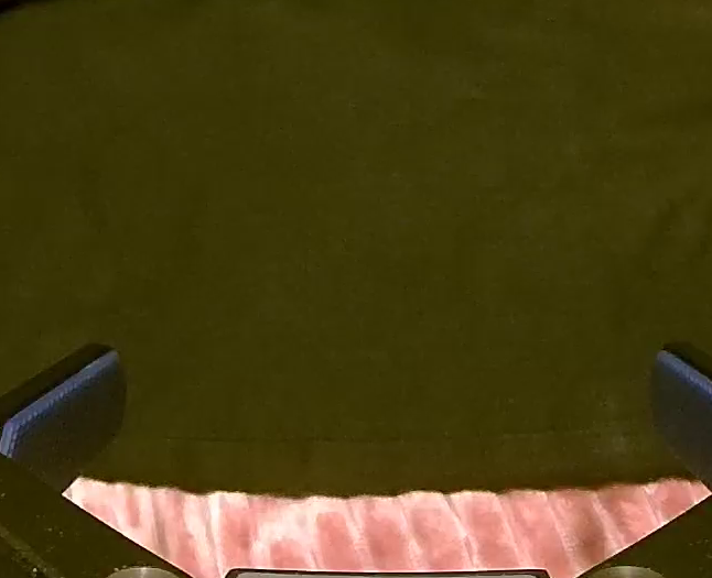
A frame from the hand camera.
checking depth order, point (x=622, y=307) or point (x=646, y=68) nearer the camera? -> That would be point (x=622, y=307).
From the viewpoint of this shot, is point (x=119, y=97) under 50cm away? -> Yes.
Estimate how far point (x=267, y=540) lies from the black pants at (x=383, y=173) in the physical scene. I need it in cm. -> Somewhere around 11.9cm.
